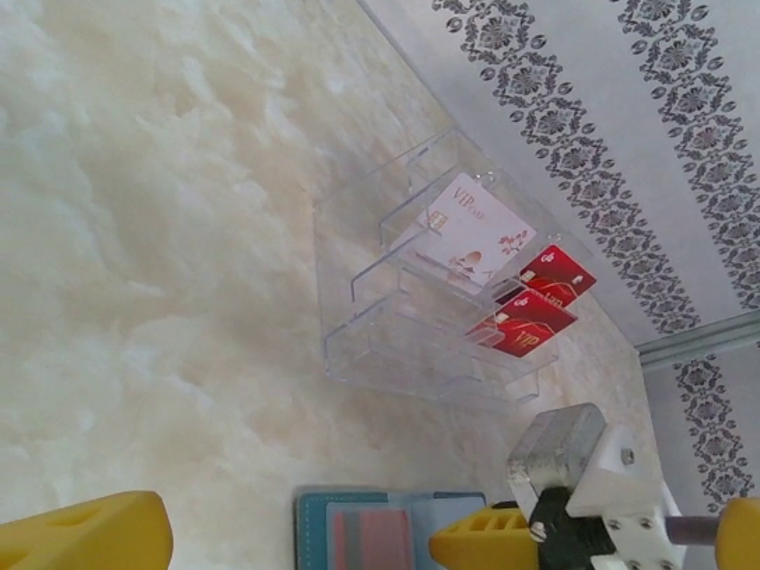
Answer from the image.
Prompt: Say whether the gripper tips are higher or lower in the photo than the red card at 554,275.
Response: Lower

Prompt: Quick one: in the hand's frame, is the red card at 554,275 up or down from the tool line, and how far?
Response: 6.5 centimeters down

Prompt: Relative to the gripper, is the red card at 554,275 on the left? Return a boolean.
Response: False

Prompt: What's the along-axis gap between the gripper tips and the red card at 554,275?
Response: 28.6 centimeters

